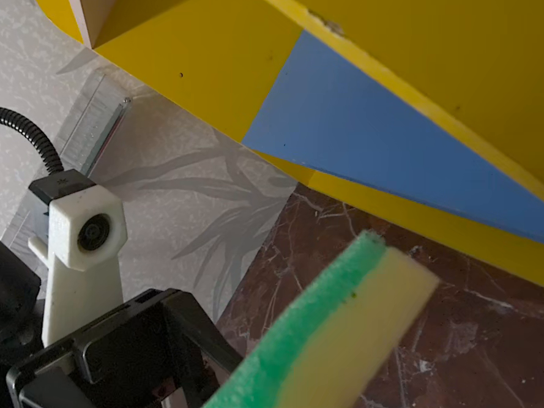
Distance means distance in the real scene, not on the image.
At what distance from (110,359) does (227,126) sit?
1.544 feet

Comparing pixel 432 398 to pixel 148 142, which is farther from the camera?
pixel 148 142

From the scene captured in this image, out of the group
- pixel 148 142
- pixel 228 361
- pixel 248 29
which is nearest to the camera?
pixel 228 361

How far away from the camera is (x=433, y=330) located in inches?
17.18

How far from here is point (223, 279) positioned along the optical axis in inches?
32.30

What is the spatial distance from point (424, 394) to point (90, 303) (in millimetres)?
318

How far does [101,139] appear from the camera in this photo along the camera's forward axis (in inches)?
22.91

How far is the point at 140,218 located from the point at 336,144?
1.442ft

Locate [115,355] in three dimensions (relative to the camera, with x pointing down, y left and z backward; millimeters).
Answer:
(74, 81, -205)

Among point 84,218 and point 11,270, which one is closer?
point 84,218

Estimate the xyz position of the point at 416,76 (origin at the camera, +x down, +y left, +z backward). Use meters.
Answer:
(-0.036, -0.040, -0.139)

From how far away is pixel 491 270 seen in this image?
0.422 metres

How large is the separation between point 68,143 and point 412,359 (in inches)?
20.99

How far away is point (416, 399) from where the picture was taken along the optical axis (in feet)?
1.365

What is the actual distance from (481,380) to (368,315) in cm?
34.2

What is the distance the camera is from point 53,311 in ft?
0.639

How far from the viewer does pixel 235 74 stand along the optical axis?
0.622 meters

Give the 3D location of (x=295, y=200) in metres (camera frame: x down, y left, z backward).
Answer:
(-0.005, -0.030, -0.739)

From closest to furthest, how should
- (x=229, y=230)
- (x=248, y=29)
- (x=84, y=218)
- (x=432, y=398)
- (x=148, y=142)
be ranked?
(x=84, y=218) → (x=432, y=398) → (x=248, y=29) → (x=148, y=142) → (x=229, y=230)

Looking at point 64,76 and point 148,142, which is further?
point 148,142

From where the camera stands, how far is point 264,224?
2.709 feet

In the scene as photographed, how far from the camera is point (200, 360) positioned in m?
0.230

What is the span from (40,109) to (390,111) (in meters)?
0.546
